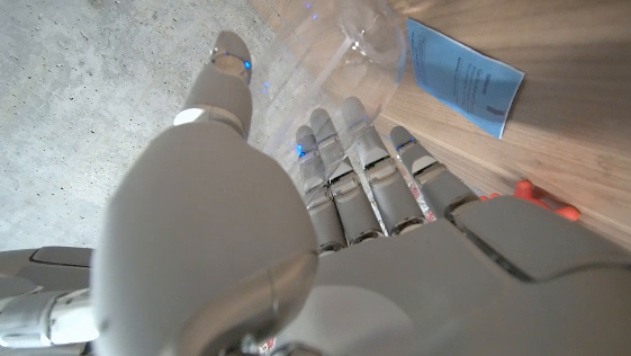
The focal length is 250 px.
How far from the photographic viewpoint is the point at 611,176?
0.125 metres

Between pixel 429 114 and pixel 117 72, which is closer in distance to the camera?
pixel 429 114

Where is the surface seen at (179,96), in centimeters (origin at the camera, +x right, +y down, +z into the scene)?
(-37.6, -20.7, 69.8)

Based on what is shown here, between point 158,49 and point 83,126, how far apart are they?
0.279 meters

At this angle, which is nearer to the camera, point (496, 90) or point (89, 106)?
point (496, 90)

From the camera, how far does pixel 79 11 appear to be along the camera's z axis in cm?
58.3

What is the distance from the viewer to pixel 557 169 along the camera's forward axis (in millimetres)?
155

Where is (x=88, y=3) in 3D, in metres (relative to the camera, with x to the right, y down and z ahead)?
(-0.519, -0.365, 0.581)

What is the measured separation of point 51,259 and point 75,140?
678mm

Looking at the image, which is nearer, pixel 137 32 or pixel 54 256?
pixel 54 256

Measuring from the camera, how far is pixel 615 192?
0.130 metres

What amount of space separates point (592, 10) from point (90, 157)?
950 mm

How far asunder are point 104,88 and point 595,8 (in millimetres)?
868

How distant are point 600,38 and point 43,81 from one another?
37.03 inches

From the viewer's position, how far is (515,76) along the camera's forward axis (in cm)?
12.5

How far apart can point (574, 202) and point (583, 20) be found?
0.131 metres

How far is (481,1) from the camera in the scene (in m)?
0.111

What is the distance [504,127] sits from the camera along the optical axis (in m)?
0.166

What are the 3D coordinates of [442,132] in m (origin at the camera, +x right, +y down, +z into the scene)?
(0.132, -0.043, 0.258)

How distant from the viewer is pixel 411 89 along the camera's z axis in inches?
9.55

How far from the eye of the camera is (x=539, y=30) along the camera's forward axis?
100 mm

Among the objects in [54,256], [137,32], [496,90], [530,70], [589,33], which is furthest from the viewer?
[137,32]

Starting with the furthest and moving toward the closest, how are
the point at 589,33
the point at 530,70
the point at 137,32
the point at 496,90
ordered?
1. the point at 137,32
2. the point at 496,90
3. the point at 530,70
4. the point at 589,33
